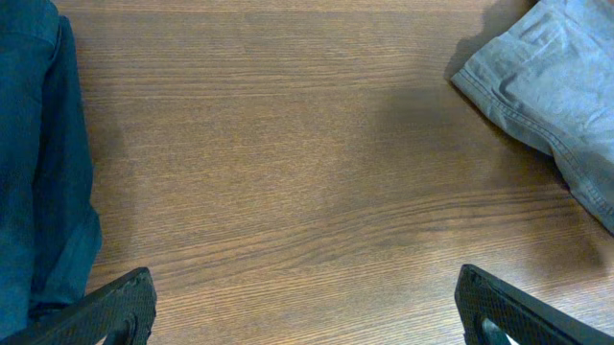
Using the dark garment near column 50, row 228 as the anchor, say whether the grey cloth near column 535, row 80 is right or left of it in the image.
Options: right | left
right
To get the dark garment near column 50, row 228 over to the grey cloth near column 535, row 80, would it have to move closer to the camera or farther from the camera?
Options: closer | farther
farther
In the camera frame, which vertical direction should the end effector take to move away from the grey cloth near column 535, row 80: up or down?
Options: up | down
down
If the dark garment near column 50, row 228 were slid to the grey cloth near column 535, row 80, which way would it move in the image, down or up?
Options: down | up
up
